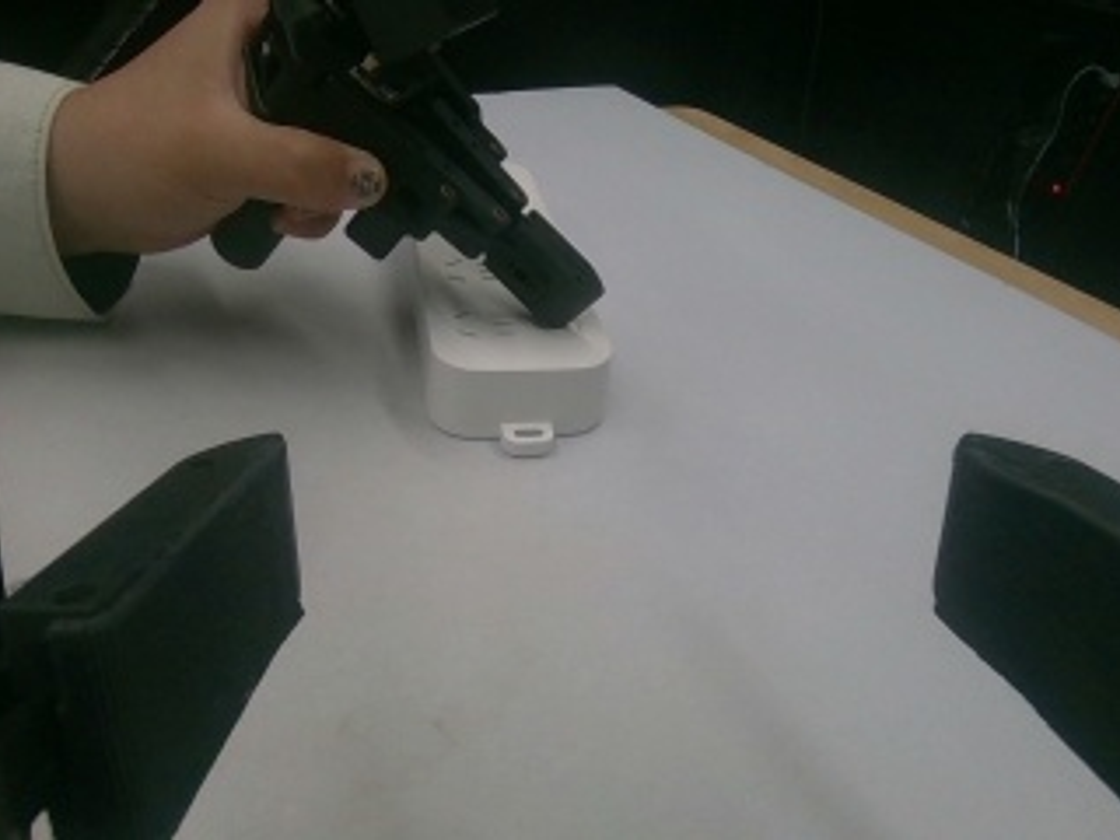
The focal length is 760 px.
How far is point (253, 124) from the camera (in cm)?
23.6
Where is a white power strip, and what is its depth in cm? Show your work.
Pixel: (512, 372)
Edge pixels: (421, 325), (605, 412)
Span in the image = √((605 − 421)² + (412 − 325)²) = 204 px
Real span ≈ 7.4 cm
Distance = focal length × real span ÷ span in the image = 760 × 7.4 ÷ 204 = 27.6 cm
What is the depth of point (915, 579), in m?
0.247
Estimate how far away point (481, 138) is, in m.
0.277
